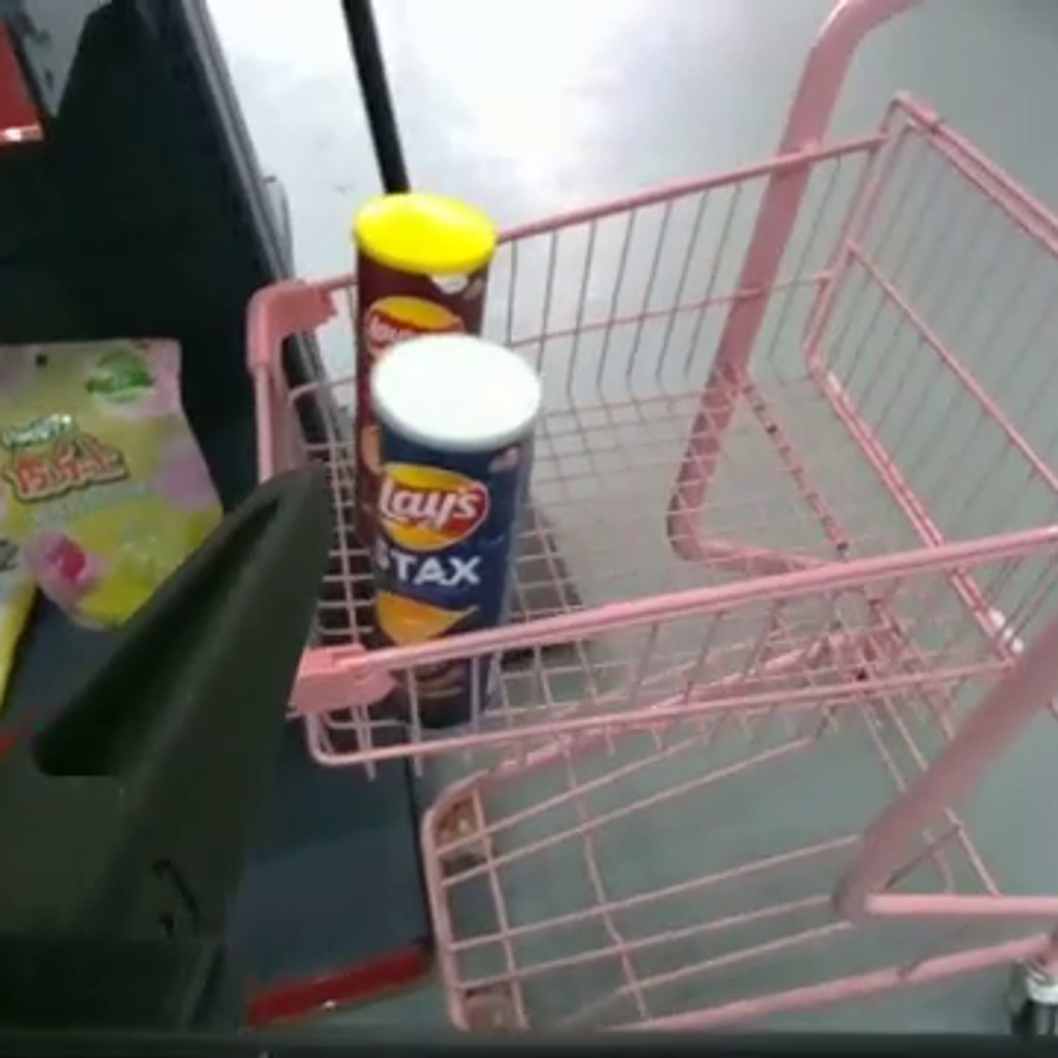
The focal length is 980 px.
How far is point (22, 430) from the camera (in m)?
0.598
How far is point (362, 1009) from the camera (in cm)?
93.4
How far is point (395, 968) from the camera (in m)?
0.929
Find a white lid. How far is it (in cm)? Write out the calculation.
Pixel: (456, 392)
Opposite edges: (371, 393), (539, 393)
Size in pixels = 539 - 371 = 168 px
Physical size: about 6.4 cm
Distance = focal length * physical size / size in pixels = 980 * 6.4 / 168 = 37.3 cm
